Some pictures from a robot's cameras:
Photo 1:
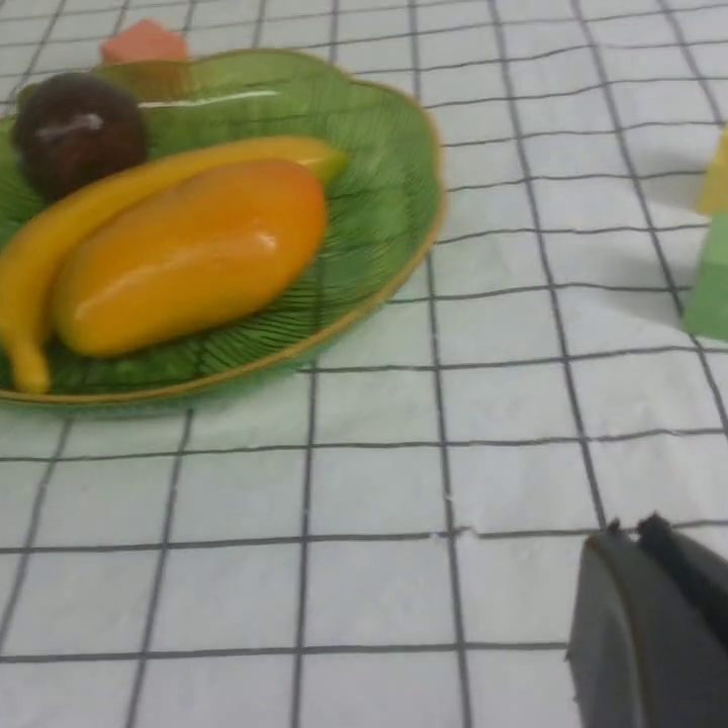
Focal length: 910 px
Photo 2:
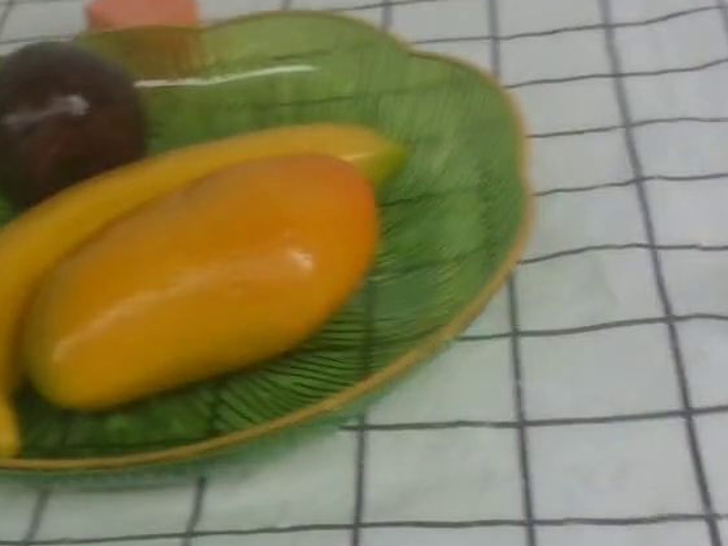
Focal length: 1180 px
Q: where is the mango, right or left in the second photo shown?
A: left
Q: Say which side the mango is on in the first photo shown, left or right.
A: left
